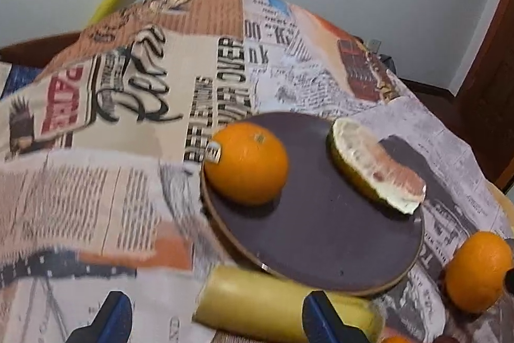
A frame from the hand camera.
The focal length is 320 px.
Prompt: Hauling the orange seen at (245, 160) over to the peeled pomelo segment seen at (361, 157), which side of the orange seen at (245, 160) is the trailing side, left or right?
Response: Left

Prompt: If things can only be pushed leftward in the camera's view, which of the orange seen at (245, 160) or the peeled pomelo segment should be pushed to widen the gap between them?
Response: The orange

